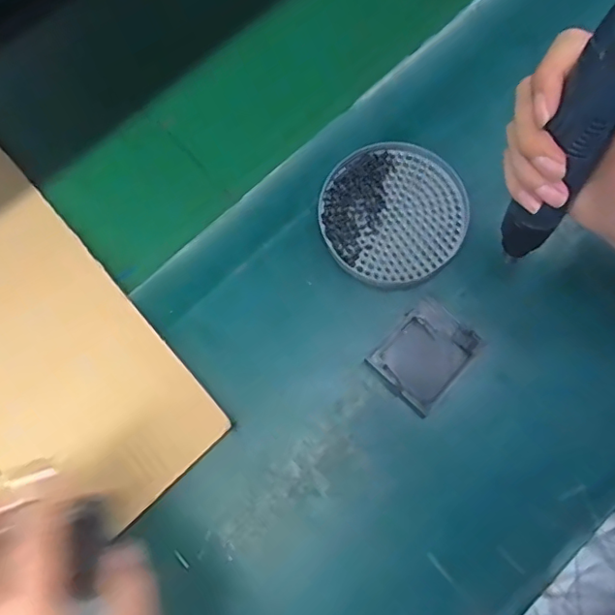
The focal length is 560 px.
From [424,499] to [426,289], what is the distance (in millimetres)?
154

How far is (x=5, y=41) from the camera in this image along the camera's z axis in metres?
0.550

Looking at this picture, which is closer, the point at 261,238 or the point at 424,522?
the point at 424,522

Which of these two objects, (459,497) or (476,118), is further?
(476,118)

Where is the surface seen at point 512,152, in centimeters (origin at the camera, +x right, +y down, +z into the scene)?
(11.3, -8.6, 29.6)

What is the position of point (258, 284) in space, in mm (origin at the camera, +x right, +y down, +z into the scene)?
(-39, -19, 450)

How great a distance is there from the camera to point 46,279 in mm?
459

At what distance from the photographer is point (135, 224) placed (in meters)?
0.496

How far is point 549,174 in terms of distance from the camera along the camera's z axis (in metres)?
0.286

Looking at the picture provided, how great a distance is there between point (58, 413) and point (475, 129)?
15.64 inches

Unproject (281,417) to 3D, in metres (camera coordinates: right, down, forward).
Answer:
(-0.019, 0.082, 0.423)

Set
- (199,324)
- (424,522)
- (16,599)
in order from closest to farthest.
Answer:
1. (16,599)
2. (424,522)
3. (199,324)

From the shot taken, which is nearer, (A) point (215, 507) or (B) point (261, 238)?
(A) point (215, 507)

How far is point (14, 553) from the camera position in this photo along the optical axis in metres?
0.294

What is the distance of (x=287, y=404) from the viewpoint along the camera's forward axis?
1.398ft

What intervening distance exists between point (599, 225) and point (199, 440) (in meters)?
0.304

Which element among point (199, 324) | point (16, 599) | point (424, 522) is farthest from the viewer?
point (199, 324)

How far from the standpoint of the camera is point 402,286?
1.388 ft

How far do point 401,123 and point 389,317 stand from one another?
176 mm

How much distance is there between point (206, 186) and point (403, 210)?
172 mm

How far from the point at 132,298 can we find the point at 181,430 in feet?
0.368

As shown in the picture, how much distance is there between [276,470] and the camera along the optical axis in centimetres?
41.2

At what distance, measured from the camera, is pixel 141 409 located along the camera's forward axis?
1.404ft
